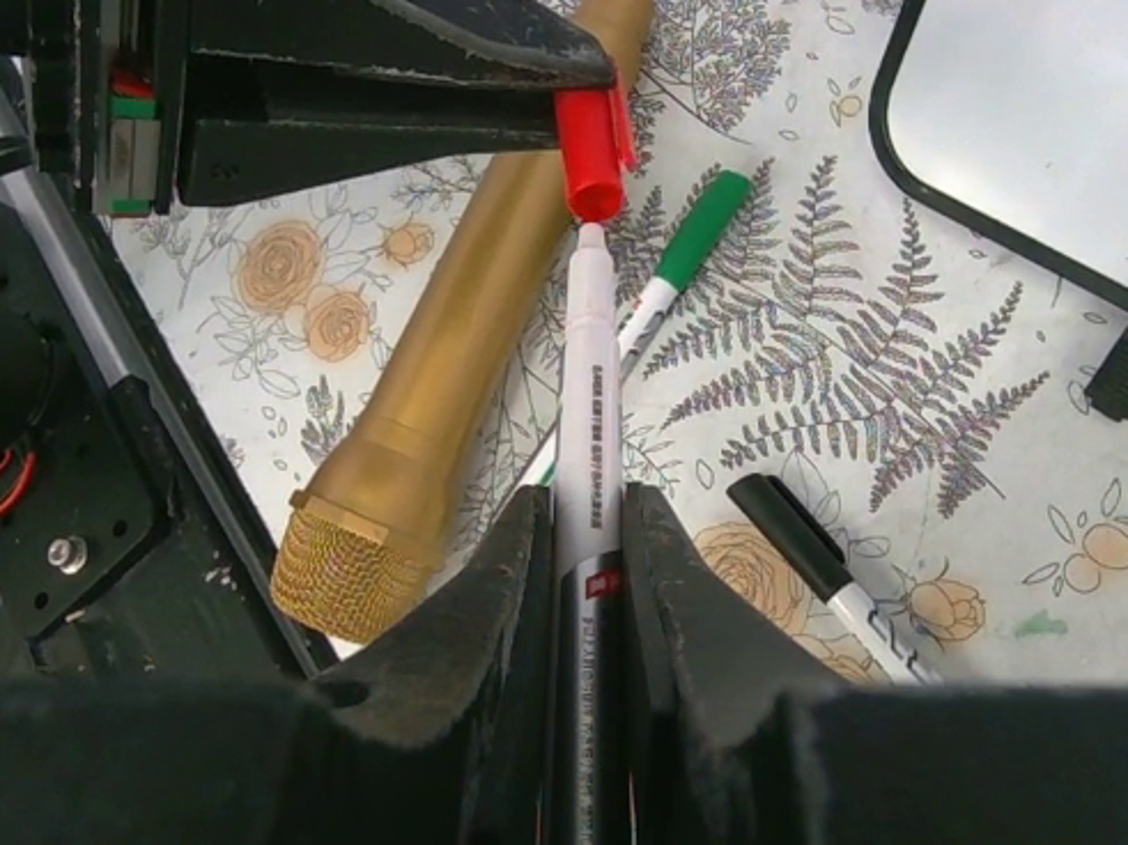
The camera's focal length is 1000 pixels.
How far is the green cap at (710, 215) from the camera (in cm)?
31.8
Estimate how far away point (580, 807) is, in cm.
9.9
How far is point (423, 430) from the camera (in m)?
0.294
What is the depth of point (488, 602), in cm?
9.7
